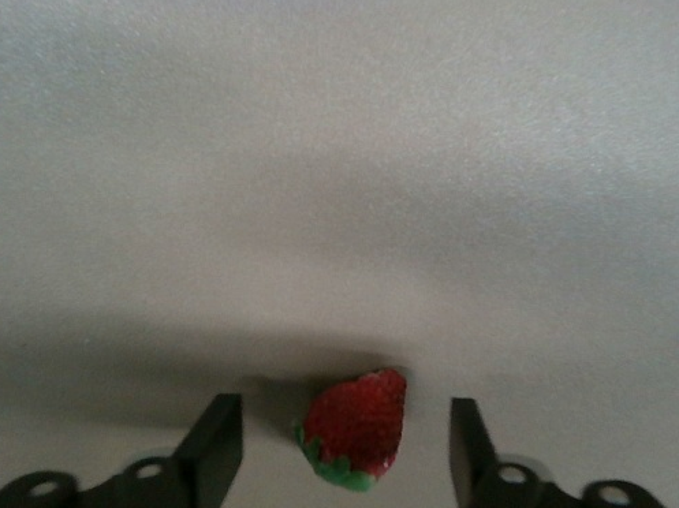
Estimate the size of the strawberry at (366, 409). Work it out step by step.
True size ~ 3.7 cm
Edge pixels: (323, 478), (392, 369)
Size in the image = sqrt((392 - 323)**2 + (478 - 369)**2) = 129 px
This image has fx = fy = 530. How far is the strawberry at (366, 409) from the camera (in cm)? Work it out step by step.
Distance = focal length * true size / size in the image = 530 * 3.7 / 129 = 15.2 cm
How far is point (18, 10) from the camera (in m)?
0.132
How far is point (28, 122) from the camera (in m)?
0.138
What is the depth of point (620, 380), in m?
0.187
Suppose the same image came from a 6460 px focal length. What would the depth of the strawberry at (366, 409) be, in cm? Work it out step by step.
Distance = focal length * true size / size in the image = 6460 * 3.7 / 129 = 185.3 cm
